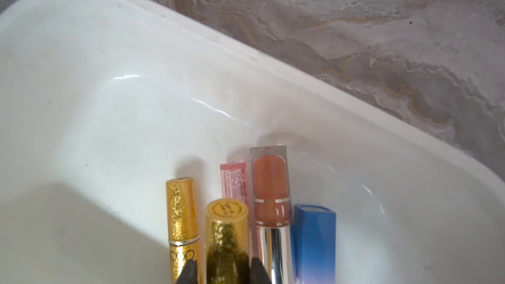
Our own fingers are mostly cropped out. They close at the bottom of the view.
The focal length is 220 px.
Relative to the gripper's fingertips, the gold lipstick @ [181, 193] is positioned 0.027 m left, 0.005 m up and 0.043 m forward.
